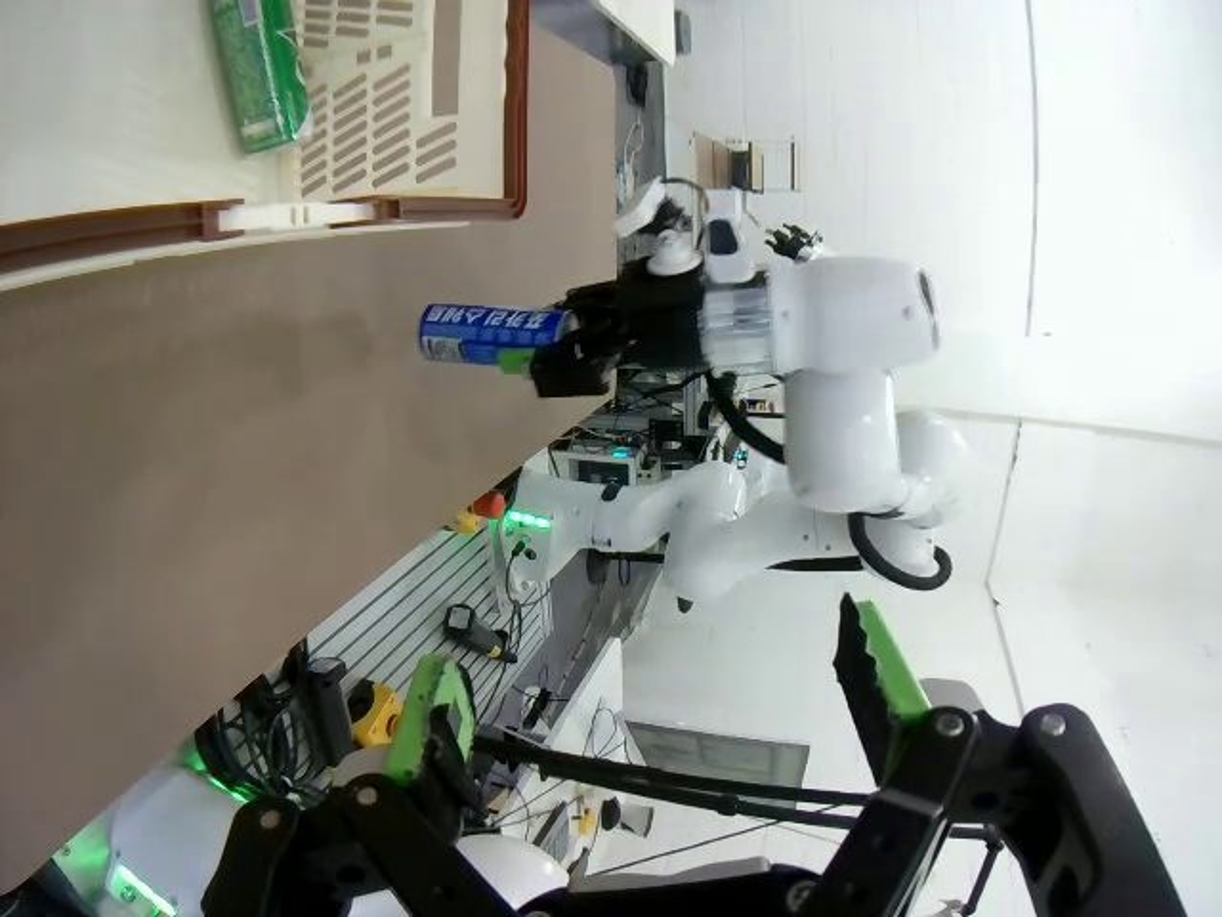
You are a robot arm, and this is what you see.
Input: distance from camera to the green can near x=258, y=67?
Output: 35.2 cm
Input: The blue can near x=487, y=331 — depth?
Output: 56.0 cm
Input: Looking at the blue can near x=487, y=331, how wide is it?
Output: 5.1 cm
